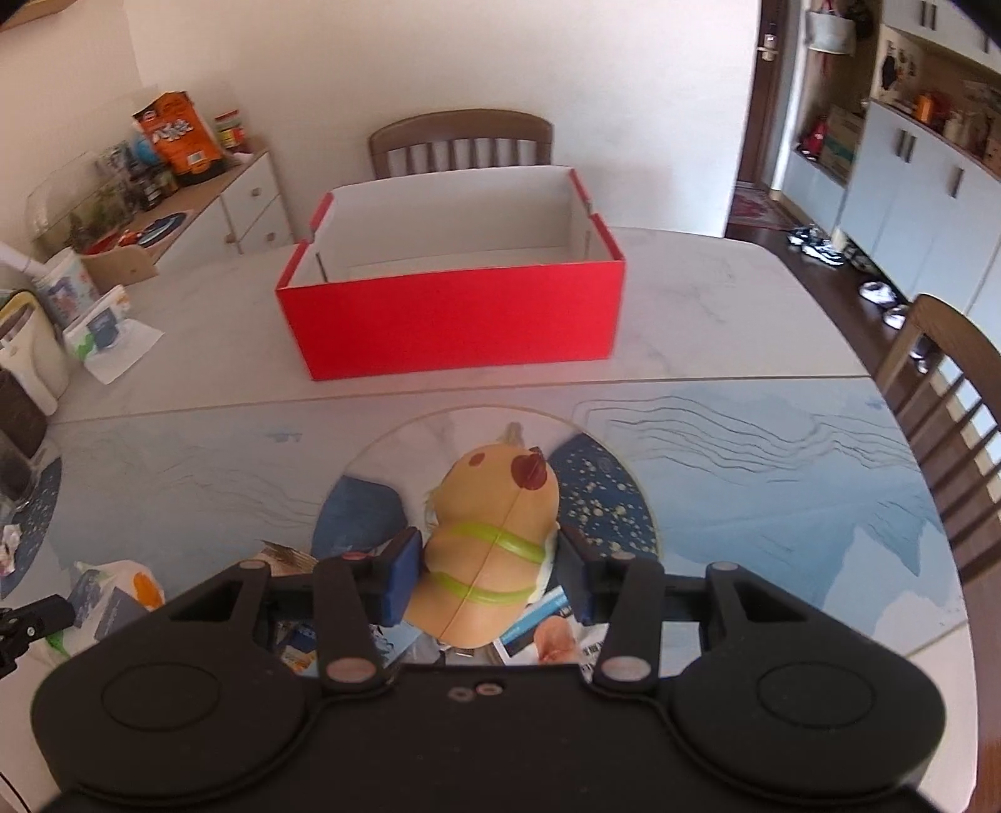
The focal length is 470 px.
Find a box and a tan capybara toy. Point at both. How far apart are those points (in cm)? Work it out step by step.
Box: at (391, 306), depth ≈ 35.1 cm
Tan capybara toy: at (495, 503), depth ≈ 13.3 cm
Offset across the image ≈ 14.2 cm
Depth offset = 35.1 − 13.3 = 21.8 cm
Straight-line distance = √(offset across the image² + depth offset²) = √(14.2² + 21.8²) = 26.0 cm
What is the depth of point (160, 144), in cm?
73.8
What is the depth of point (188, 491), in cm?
34.5
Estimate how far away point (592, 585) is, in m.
0.099
